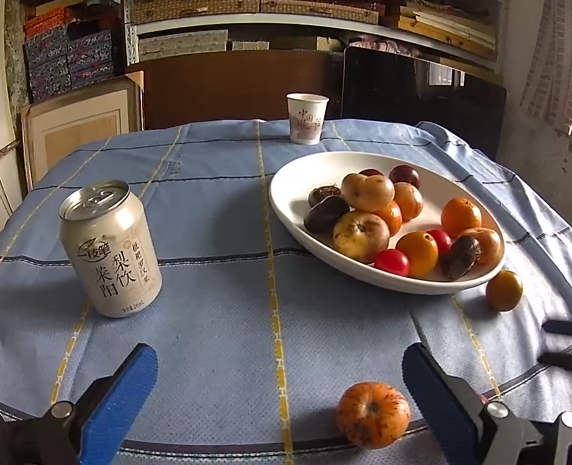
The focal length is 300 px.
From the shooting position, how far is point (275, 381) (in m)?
0.174

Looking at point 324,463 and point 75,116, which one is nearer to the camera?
point 324,463

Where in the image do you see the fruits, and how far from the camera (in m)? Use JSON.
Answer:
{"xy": [386, 230], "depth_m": 0.242}

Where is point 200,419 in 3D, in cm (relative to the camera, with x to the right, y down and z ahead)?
(-5.1, 10.9, 14.9)

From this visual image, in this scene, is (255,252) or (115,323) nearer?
(115,323)

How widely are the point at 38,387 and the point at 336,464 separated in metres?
0.212

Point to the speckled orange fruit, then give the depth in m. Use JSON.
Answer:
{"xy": [372, 413], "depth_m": 0.132}

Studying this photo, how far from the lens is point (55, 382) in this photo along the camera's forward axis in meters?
0.149

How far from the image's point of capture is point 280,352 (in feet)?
0.631

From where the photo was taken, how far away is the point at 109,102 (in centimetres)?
107.3

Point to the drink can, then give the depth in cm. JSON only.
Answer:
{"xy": [110, 249], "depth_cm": 17.1}

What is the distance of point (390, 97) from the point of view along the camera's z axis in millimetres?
1240

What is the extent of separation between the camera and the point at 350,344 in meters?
0.200

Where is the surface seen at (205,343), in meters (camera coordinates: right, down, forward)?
(-0.056, 0.077, 0.195)

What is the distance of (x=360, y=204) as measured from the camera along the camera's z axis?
243 millimetres

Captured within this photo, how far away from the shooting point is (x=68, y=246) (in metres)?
0.162

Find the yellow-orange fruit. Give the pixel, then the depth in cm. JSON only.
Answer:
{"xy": [503, 289], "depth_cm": 21.5}

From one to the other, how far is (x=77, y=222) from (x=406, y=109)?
1.440 m

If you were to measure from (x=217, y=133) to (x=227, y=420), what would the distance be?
524 millimetres

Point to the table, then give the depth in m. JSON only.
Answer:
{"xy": [210, 323], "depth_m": 0.210}

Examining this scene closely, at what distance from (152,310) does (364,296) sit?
0.172m

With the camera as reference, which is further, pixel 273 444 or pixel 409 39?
pixel 409 39
